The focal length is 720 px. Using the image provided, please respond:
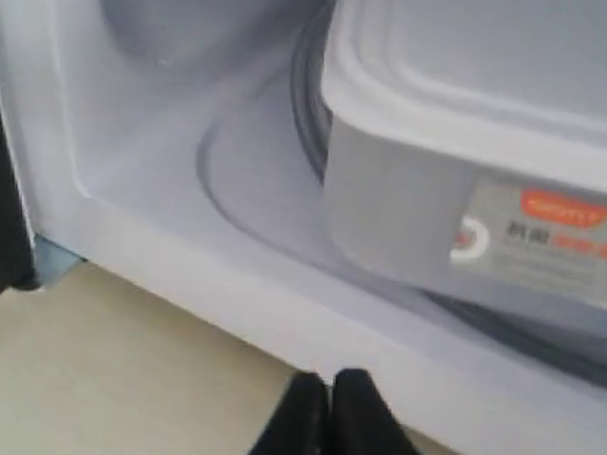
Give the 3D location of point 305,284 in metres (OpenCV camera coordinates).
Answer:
(0.001, 0.016, 0.202)

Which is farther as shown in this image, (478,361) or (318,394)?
(478,361)

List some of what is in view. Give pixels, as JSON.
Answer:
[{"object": "glass turntable", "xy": [524, 326]}, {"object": "small red-and-white label", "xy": [597, 250]}]

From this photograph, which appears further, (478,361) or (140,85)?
(140,85)

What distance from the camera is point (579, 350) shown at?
19.9cm

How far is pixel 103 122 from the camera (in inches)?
9.07

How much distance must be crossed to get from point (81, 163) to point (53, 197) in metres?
0.017

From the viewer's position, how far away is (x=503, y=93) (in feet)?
0.572

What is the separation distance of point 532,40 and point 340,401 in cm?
13.3

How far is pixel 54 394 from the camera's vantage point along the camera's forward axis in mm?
226

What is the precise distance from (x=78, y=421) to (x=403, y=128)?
13.1 cm

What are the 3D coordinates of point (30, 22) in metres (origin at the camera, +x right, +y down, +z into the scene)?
(-0.072, -0.054, 0.195)

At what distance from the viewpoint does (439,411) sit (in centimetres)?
19.8

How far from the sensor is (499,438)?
7.56 inches

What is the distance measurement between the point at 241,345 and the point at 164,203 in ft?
0.187

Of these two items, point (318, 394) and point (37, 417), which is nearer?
point (318, 394)

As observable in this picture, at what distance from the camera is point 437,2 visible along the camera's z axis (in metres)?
0.206

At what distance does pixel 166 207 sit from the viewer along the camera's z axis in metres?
0.221
